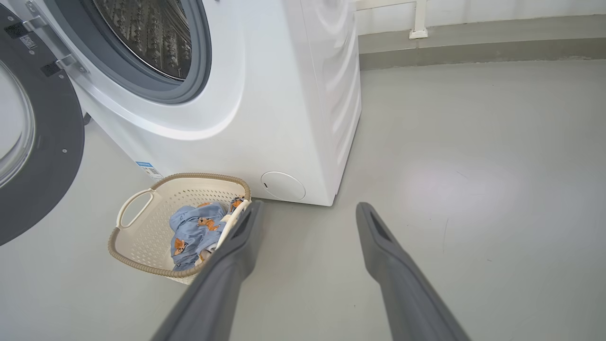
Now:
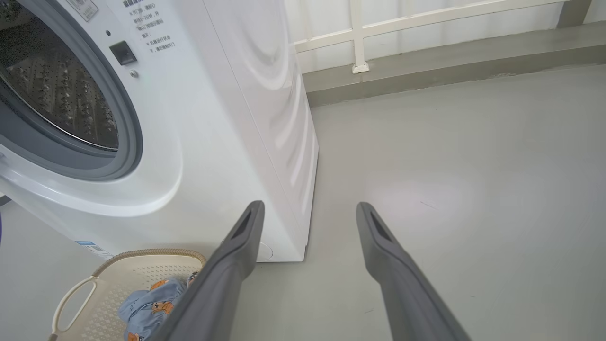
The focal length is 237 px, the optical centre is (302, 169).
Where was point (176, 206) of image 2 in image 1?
[229, 135]
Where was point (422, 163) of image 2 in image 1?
[467, 136]
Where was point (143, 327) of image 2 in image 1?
[188, 235]
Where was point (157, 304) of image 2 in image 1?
[202, 219]
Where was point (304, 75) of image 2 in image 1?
[358, 35]
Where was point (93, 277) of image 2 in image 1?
[151, 190]
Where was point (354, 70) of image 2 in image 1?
[411, 35]
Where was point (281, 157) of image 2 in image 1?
[328, 103]
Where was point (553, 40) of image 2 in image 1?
out of view
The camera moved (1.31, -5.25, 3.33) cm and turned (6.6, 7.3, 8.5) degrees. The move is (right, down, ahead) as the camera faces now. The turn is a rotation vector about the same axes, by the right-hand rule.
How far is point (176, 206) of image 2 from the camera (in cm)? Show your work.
In image 1: (229, 135)
Lens distortion: small
Corrected for the turn = (229, 135) rotated by (-6.6, -7.3, -8.5) degrees = (193, 175)
Parallax in y = 175 - 206 = -31 px
Pixels from centre = 175 - 169 = 6 px
Depth = (focal length · move down - pixels from centre · move ahead) / parallax = (237 · (-5.25) - 6 · 3.33) / (-31) = (-1244.25 - 19.98) / (-31) = -1264.23 / (-31) = 40.8 cm
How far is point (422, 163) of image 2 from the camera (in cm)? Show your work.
In image 1: (467, 136)
Lens distortion: small
Corrected for the turn = (467, 136) rotated by (-6.6, -7.3, -8.5) degrees = (420, 145)
Parallax in y = 145 - 163 = -18 px
Pixels from centre = 145 - 169 = -24 px
Depth = (focal length · move down - pixels from centre · move ahead) / parallax = (237 · (-5.25) - (-24) · 3.33) / (-18) = (-1244.25 - (-79.92)) / (-18) = -1164.33 / (-18) = 64.7 cm
